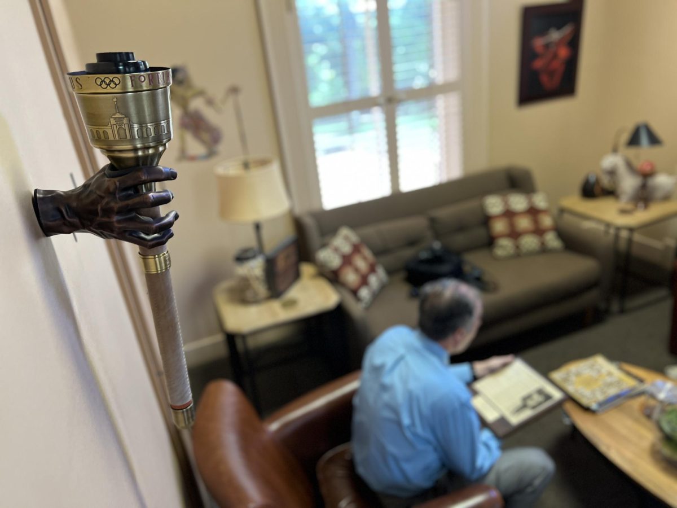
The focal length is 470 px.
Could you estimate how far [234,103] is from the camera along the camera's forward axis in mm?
2689

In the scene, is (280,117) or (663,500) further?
(280,117)

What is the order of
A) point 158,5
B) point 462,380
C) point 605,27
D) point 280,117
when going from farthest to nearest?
point 605,27
point 280,117
point 158,5
point 462,380

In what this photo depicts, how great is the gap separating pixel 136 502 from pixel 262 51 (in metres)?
2.57

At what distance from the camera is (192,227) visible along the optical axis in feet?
9.04

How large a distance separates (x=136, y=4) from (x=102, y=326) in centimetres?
228

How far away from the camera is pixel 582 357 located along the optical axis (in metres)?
2.65

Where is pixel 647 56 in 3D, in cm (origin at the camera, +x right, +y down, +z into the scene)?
(224, -143, 341)

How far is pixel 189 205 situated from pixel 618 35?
339 centimetres

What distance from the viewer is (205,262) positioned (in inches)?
112

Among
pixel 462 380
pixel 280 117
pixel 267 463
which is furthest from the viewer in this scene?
pixel 280 117

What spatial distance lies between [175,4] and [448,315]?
2.08 metres

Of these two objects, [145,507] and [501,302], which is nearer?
[145,507]

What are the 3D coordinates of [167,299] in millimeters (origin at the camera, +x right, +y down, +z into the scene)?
(-150, 40, 413)

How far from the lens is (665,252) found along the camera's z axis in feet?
11.5

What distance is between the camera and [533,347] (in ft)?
9.16

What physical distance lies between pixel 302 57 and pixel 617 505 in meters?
2.65

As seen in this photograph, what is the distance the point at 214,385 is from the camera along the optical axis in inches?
58.4

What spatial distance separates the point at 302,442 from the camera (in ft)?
5.37

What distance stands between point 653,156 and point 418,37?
6.55 feet

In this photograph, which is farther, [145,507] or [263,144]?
[263,144]

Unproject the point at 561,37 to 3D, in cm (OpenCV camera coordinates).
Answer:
(166, -161, 351)

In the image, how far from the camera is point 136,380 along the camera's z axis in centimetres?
83
